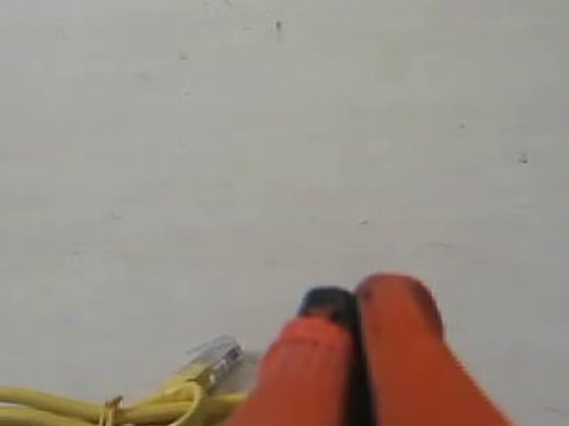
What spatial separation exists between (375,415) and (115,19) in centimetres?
49.5

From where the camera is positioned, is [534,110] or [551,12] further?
[551,12]

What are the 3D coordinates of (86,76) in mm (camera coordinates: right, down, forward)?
(-109, -75, 509)

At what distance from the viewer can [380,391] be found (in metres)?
0.092

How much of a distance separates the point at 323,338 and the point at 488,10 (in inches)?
17.34

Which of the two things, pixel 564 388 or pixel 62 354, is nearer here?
pixel 564 388

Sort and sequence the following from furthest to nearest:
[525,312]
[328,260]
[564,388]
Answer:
[328,260] > [525,312] > [564,388]

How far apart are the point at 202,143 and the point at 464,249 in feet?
0.476

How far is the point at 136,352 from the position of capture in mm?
353

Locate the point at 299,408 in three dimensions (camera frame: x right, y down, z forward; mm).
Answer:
(1, 18, 88)

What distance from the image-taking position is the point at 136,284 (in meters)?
0.380

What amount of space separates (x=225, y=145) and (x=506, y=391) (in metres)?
0.189

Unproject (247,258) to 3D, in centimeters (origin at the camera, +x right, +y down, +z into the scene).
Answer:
(-1.5, 1.8, 38.2)

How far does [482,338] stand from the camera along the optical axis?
334 millimetres

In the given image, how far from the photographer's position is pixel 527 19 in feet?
1.617

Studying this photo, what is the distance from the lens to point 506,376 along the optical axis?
31.9 centimetres

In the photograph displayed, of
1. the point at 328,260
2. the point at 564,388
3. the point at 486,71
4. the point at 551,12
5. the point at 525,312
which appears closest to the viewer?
the point at 564,388

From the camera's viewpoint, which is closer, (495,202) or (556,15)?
(495,202)

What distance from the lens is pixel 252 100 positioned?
0.468 metres

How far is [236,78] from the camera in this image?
0.487 meters

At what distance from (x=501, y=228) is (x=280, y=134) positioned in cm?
12.3

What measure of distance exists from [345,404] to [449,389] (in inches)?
0.42

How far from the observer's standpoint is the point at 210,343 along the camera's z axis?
35.1 cm
